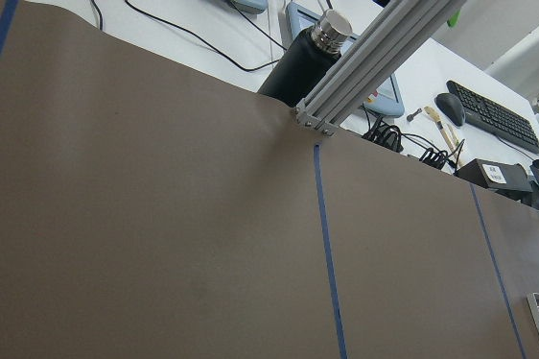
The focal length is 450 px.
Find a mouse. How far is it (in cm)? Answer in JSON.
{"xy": [448, 103], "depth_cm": 121.5}
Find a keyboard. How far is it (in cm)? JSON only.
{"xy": [489, 115], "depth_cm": 136.9}
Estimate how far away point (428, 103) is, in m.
1.198
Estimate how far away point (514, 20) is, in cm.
221.2
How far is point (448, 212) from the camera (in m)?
0.810
